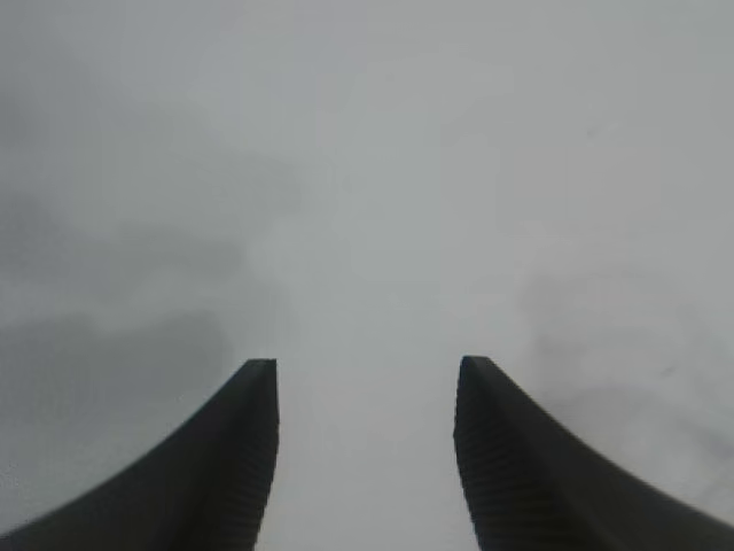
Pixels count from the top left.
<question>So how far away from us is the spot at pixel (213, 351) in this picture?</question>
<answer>0.246 m.</answer>
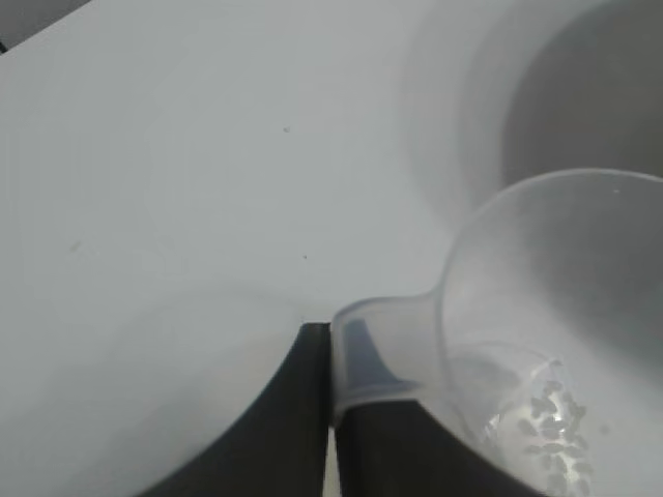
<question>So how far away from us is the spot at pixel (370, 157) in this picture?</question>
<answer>0.247 m.</answer>
